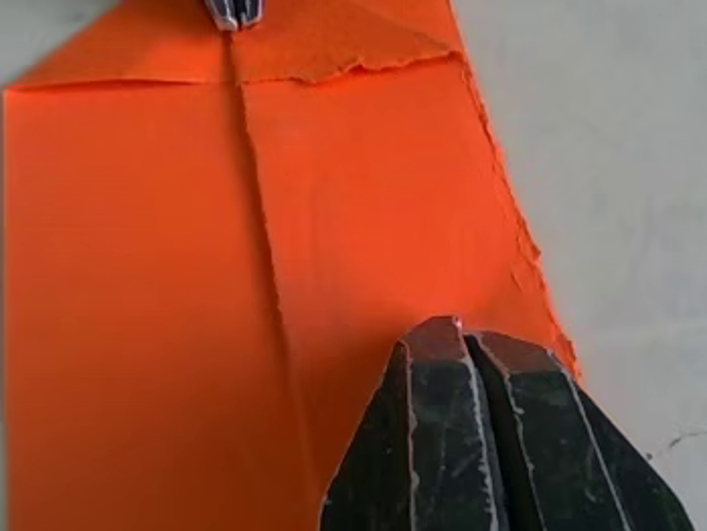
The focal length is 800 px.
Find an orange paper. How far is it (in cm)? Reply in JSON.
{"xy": [240, 209], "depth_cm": 11.4}
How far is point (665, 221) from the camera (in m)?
0.120
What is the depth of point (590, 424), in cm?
7.2
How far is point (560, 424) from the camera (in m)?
0.071
